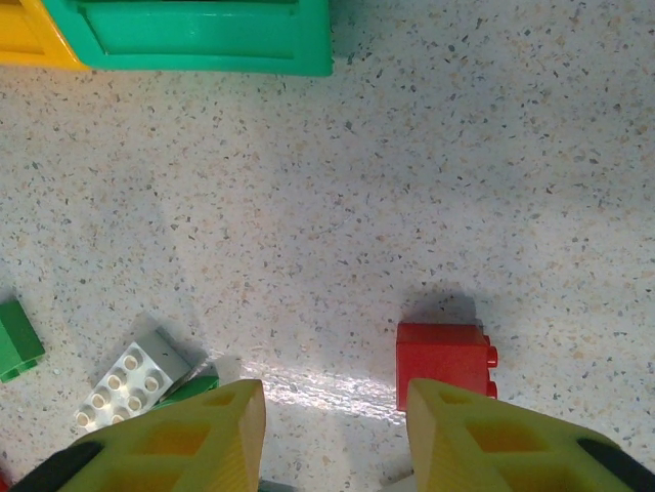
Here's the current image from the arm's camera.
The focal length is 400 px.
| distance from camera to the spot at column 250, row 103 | 21 centimetres |
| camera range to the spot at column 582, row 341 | 19 centimetres |
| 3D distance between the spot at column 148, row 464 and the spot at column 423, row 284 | 16 centimetres |
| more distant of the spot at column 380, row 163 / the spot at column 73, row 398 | The spot at column 73, row 398 |
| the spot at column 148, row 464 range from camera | 6 centimetres |
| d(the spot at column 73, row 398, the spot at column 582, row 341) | 29 centimetres |
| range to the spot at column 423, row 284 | 20 centimetres |
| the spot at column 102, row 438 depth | 6 centimetres |
